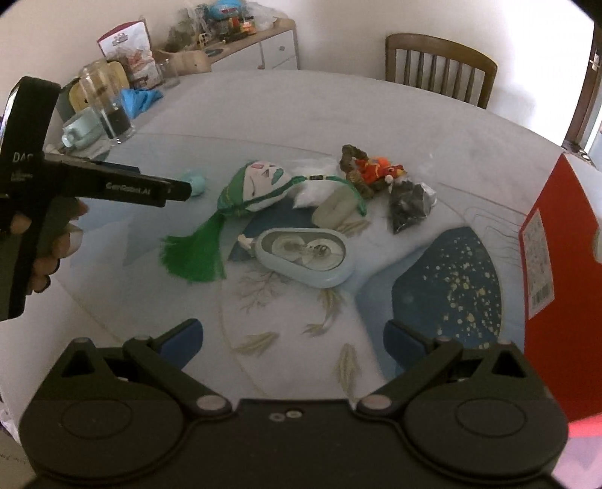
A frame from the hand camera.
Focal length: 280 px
- Is the camera closer to the point at (x=96, y=88) than to the point at (x=144, y=258)? Return a boolean.
- false
- closer one? the point at (x=358, y=239) / the point at (x=243, y=137)
- the point at (x=358, y=239)
- What's the camera depth reading for the point at (x=148, y=215)?
- 294 mm
- Based on this photo, what's the distance between the point at (x=96, y=88) and the point at (x=144, y=258)?
- 371 mm
- Of the two, the point at (x=371, y=234) and the point at (x=245, y=349), which one is farther back?
- the point at (x=371, y=234)
- Kindly provide the distance between the point at (x=245, y=349) and the point at (x=148, y=215).
- 203 mm
- I want to know how far the point at (x=358, y=239) is from the point at (x=243, y=137).
- 237 mm
